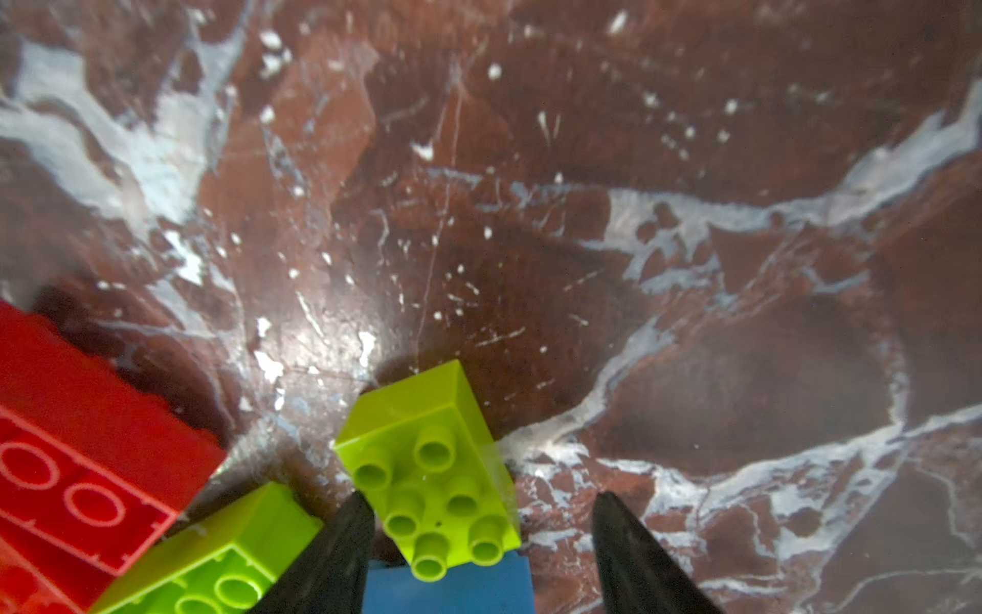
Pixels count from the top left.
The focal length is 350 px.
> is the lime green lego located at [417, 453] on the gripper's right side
No.
